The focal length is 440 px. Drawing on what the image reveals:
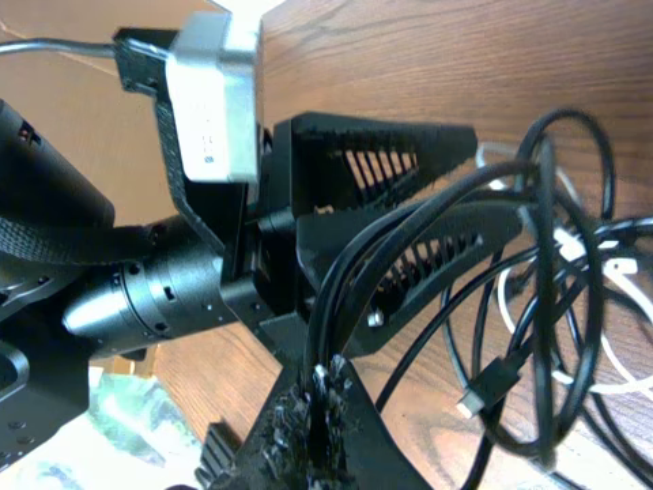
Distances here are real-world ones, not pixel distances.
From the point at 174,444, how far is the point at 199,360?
0.384 meters

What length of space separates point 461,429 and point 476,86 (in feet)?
1.031

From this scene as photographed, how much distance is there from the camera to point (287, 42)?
2.562 ft

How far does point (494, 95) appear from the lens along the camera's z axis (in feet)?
1.361

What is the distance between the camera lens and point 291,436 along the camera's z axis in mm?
68

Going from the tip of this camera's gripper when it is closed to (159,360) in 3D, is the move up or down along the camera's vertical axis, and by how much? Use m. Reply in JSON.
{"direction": "down", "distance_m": 0.213}

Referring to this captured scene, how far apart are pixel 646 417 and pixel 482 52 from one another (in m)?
0.337

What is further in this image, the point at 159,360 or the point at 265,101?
the point at 159,360

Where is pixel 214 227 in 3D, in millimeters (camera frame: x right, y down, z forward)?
(-40, -6, 154)

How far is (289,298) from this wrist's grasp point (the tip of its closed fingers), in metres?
0.066

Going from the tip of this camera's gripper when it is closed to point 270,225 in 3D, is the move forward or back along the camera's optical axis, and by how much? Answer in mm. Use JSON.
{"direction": "forward", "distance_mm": 66}

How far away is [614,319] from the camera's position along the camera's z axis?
0.302 meters

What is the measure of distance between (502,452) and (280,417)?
32.4 cm

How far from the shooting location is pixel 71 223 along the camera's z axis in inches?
6.49

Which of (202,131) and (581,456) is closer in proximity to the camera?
(202,131)

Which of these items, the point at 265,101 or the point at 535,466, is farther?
the point at 265,101

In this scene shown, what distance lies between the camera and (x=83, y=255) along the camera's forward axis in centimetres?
16.3

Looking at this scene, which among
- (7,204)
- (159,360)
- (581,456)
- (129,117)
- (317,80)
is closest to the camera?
(7,204)

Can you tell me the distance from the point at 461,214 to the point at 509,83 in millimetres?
312

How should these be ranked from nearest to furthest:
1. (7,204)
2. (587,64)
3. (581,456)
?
(7,204) < (581,456) < (587,64)

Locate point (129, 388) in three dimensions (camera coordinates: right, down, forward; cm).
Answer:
(-43.7, 31.9, 95.9)

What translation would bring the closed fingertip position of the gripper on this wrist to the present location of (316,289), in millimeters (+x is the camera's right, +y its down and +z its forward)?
(1, -20, 49)

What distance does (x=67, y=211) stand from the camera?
6.45 inches

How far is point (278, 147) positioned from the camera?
18.7 cm

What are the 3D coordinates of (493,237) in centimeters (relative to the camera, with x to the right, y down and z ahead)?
(5.9, -0.3, 15.9)

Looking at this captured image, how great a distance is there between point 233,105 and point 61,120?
82.9 centimetres

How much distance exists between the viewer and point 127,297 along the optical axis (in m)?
0.185
